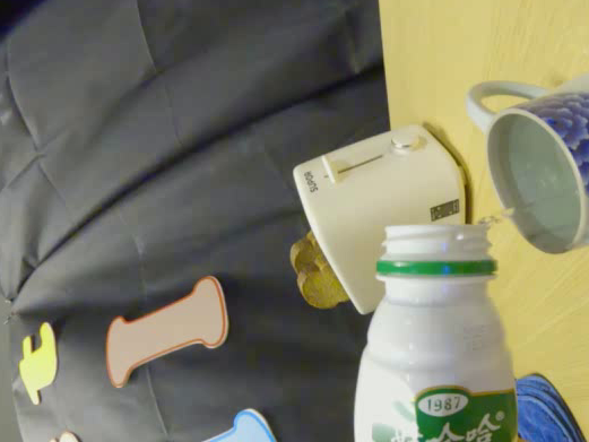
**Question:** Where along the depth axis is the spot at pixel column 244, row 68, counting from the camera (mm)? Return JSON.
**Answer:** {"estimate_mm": 656}

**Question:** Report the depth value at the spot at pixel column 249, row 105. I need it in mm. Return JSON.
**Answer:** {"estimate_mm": 622}

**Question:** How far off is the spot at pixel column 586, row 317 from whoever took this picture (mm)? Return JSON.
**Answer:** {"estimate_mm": 218}

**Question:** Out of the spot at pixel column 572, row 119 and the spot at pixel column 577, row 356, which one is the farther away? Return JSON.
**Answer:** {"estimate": "spot at pixel column 577, row 356"}

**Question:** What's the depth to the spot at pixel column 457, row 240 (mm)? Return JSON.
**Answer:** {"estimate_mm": 97}

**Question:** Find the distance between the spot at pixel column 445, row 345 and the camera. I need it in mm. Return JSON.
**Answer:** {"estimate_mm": 89}

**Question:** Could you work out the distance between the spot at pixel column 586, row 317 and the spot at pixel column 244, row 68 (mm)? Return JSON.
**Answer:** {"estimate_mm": 708}

